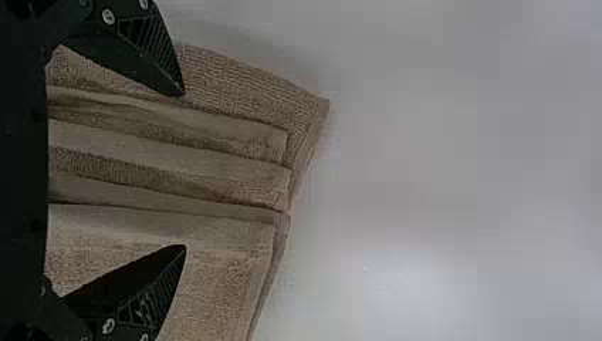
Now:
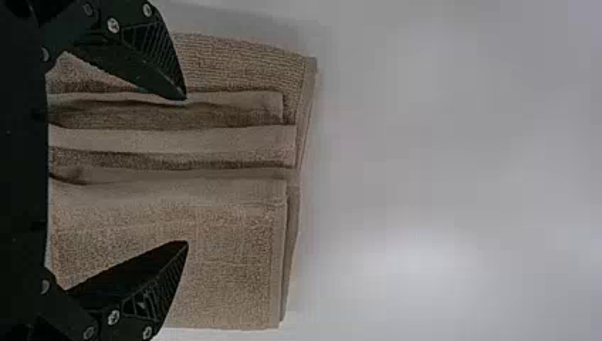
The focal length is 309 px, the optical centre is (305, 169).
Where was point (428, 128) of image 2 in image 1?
[406, 186]
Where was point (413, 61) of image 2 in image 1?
[396, 117]
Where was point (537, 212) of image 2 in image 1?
[517, 279]
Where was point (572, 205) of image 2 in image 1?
[555, 275]
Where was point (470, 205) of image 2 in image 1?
[446, 266]
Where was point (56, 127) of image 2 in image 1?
hidden
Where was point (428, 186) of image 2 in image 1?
[402, 244]
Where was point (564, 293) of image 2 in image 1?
out of view
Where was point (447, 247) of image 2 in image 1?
[419, 306]
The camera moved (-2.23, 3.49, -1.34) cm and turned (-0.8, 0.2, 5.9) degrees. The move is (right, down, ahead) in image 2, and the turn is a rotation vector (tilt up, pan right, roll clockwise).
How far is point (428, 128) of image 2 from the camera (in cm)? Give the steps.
Same point in image 1: (406, 186)
Lens distortion: small
Without the rotation = (406, 186) rotated by (0.8, -0.2, -5.9) degrees = (406, 171)
Disparity in y = 171 - 128 = 43 px
Pixels from centre = 171 - 169 = 2 px
Depth = (focal length * move down - pixels from centre * move ahead) / disparity = (309 * 3.49 - 2 * (-1.34)) / 43 = (1078.41 - (-2.68)) / 43 = 1081.09 / 43 = 25.1 cm
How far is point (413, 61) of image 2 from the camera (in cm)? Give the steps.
Same point in image 1: (396, 117)
Lens distortion: small
Without the rotation = (396, 117) rotated by (0.8, -0.2, -5.9) degrees = (389, 104)
Disparity in y = 104 - 61 = 43 px
Pixels from centre = 104 - 169 = -65 px
Depth = (focal length * move down - pixels from centre * move ahead) / disparity = (309 * 3.49 - (-65) * (-1.34)) / 43 = (1078.41 - 87.1) / 43 = 991.31 / 43 = 23.1 cm
